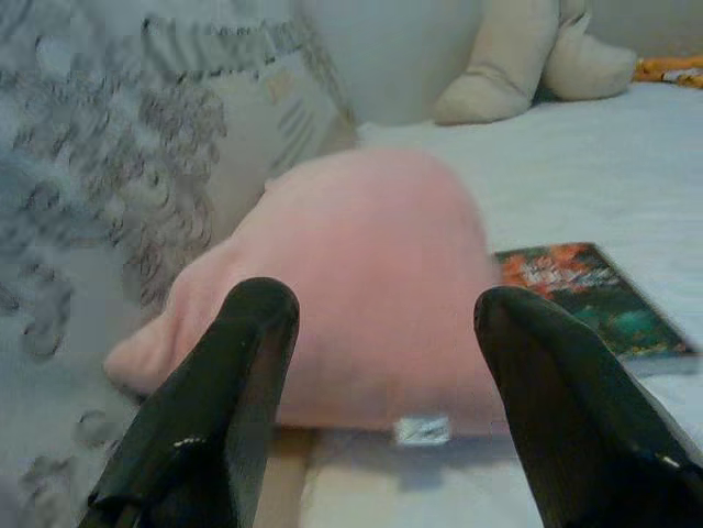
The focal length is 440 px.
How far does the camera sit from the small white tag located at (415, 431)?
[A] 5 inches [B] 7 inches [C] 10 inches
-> C
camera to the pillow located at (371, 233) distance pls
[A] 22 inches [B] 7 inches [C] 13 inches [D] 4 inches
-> C
